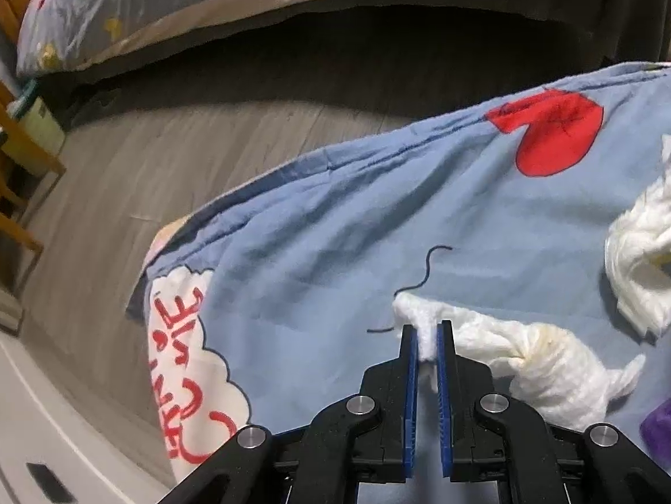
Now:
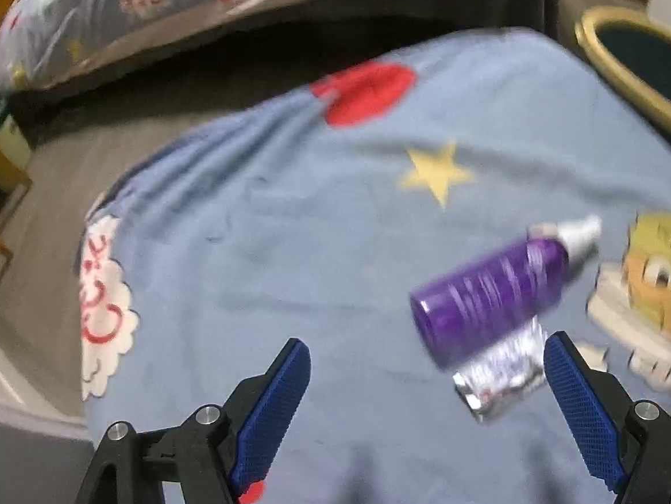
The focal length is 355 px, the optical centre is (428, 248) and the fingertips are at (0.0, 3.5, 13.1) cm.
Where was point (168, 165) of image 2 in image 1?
[283, 211]
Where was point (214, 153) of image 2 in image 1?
[357, 197]
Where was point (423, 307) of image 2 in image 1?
out of view
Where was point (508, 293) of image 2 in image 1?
out of view
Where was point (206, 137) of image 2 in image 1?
[335, 166]
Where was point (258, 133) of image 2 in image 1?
[427, 174]
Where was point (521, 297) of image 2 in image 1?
out of view
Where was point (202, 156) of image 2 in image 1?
[337, 199]
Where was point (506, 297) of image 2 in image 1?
out of view
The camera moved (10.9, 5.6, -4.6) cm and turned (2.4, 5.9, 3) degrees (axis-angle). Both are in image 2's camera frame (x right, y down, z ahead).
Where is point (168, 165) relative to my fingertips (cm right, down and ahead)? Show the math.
In image 1: (283, 211)
Lens distortion: too large to triangulate
Estimated depth: about 22.5 cm
Right of the camera: about -21.2 cm
Down from the camera: about -6.7 cm
From the fingertips = (right, down, depth) - fingertips = (-21.2, -6.7, 22.5) - (0.0, 3.5, 13.1) = (-21.2, -10.2, 9.4) cm
Would closing now pinch that exact spot? no
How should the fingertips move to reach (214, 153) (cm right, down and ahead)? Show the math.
In image 1: (357, 197)
Lens distortion: too large to triangulate
Estimated depth: about 23.5 cm
Right of the camera: about -16.9 cm
Down from the camera: about -7.4 cm
From the fingertips = (right, down, depth) - fingertips = (-16.9, -7.4, 23.5) - (0.0, 3.5, 13.1) = (-16.9, -10.9, 10.4) cm
Would closing now pinch that exact spot? no
